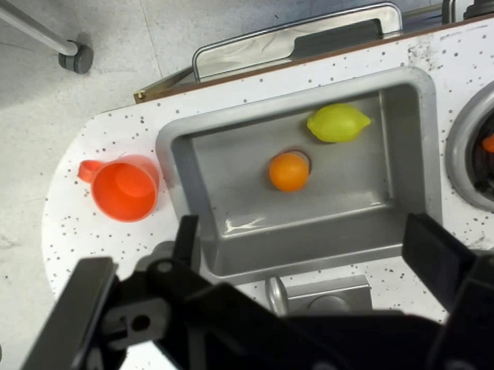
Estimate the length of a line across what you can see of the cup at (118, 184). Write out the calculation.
Actual size ≈ 5.7 cm
Edges: (116, 159), (123, 221)
Apparent size = √((123 − 116)² + (221 − 159)²) = 62 px
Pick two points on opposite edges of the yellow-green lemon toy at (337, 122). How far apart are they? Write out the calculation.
Actual size ≈ 4.3 cm
Edges: (320, 139), (353, 107)
Apparent size = √((353 − 320)² + (139 − 107)²) = 46 px
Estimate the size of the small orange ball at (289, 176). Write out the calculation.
Actual size ≈ 4.0 cm
Edges: (289, 152), (289, 191)
Apparent size = 191 − 152 = 39 px
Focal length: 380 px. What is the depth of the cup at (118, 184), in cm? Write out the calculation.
Distance from the camera = focal length × actual size ÷ apparent size = 380 × 5.7 ÷ 62 = 34.9 cm
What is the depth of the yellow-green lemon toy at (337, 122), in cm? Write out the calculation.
Distance from the camera = focal length × actual size ÷ apparent size = 380 × 4.3 ÷ 46 = 35.5 cm
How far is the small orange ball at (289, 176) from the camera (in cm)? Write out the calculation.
Distance from the camera = focal length × actual size ÷ apparent size = 380 × 4.0 ÷ 39 = 39.0 cm
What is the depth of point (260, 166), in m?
0.41
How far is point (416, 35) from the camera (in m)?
0.30
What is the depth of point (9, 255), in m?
1.02
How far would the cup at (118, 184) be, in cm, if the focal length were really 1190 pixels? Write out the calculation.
Distance from the camera = focal length × actual size ÷ apparent size = 1190 × 5.7 ÷ 62 = 109.4 cm
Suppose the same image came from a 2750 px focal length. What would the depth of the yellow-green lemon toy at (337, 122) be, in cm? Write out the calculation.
Distance from the camera = focal length × actual size ÷ apparent size = 2750 × 4.3 ÷ 46 = 257.1 cm
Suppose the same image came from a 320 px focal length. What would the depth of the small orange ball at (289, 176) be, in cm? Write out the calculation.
Distance from the camera = focal length × actual size ÷ apparent size = 320 × 4.0 ÷ 39 = 32.8 cm
